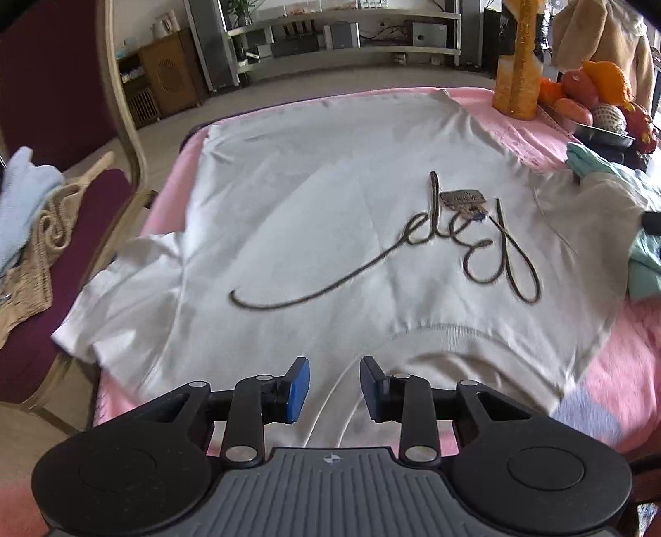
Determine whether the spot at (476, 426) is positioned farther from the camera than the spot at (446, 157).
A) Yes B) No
B

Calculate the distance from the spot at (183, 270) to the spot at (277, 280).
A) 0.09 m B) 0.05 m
A

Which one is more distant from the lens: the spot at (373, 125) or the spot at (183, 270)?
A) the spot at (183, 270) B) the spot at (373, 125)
B

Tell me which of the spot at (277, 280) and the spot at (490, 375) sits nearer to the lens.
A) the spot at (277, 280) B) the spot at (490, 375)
B

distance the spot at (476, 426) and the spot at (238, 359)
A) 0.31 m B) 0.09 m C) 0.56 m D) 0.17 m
D

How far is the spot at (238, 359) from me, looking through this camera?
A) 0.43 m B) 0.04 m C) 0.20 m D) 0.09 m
C

